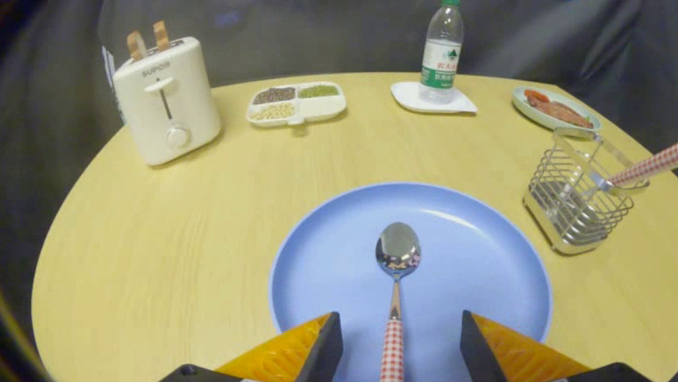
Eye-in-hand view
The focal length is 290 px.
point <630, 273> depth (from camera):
172 mm
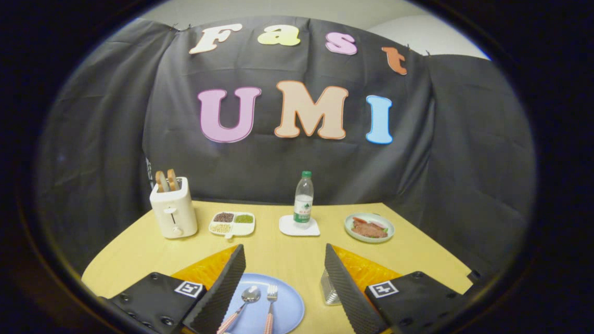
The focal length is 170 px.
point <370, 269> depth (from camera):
87 mm
